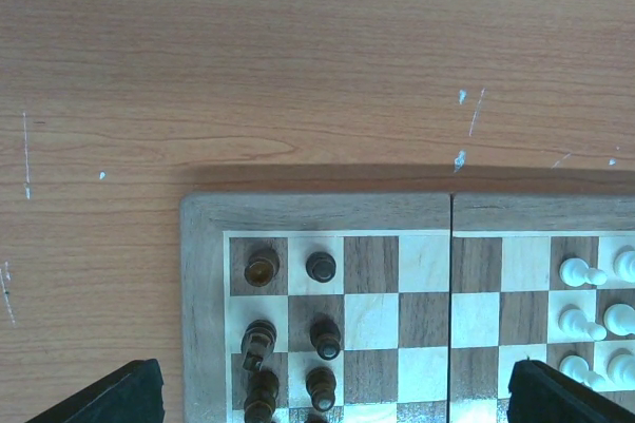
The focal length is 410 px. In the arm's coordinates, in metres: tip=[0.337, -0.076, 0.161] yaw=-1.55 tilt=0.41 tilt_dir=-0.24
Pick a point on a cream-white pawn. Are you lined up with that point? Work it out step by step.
Cream-white pawn: pixel (575, 271)
Going straight down, the gripper lands at: (309, 294)
Offset right in the picture: about 0.147 m
Offset up in the picture: about 0.011 m
Picture right, in the arm's axes = (cos(yaw), sin(yaw)) = (cos(-1.55), sin(-1.55)) = (0.021, -1.000)
Picture up, in the arm's axes = (-sin(yaw), cos(yaw)) = (1.000, 0.021)
Move = offset right * picture right + offset up * picture up = 0.147 * (0.021, -1.000) + 0.011 * (1.000, 0.021) = (0.014, -0.147) m
Goal = tip + move = (0.337, -0.076) + (0.014, -0.147) = (0.351, -0.223) m
Length of the move = sqrt(0.014^2 + (-0.147)^2) = 0.148 m
Lined up (within 0.02 m)? 0.148 >= 0.02, so no
